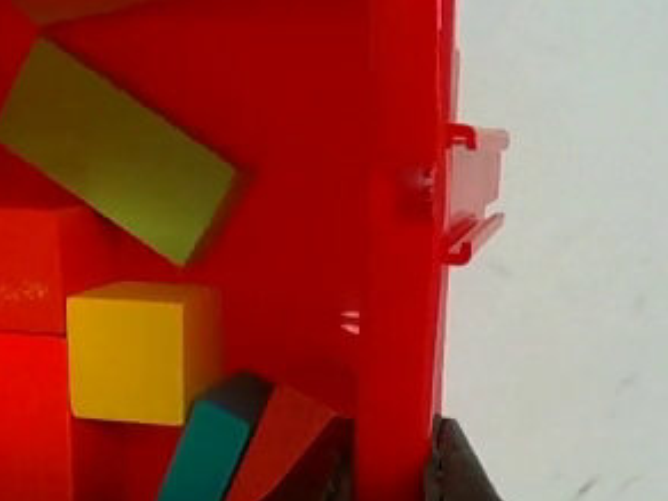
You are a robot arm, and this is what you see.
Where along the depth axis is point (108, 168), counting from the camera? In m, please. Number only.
0.173
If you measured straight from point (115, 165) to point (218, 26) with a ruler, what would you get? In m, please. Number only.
0.032
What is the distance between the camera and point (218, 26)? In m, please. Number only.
0.172
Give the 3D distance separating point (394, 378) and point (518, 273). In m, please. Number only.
0.226
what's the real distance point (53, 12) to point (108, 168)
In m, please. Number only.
0.030
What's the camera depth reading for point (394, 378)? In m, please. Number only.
0.114
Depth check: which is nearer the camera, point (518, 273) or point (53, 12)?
point (53, 12)
